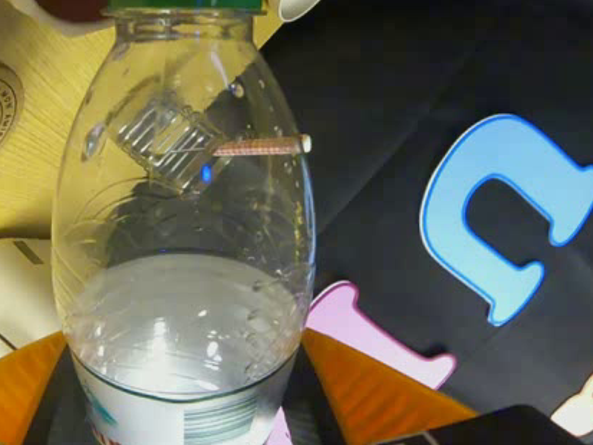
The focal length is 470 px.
Can you tell me whether the spot at pixel (62,368) or the spot at pixel (249,158) is closer to the camera?
Options: the spot at pixel (62,368) | the spot at pixel (249,158)
the spot at pixel (249,158)
Which is farther away in this picture, the spot at pixel (542,26) or the bottle @ (184,236)?
Options: the spot at pixel (542,26) | the bottle @ (184,236)
the spot at pixel (542,26)
Next: the spot at pixel (168,9) or the spot at pixel (438,356), which is closer to the camera?
Options: the spot at pixel (168,9) | the spot at pixel (438,356)
the spot at pixel (168,9)
Work out how far the bottle @ (184,236) is from the spot at pixel (168,9).
Options: 115mm | 32mm | 75mm | 49mm
49mm
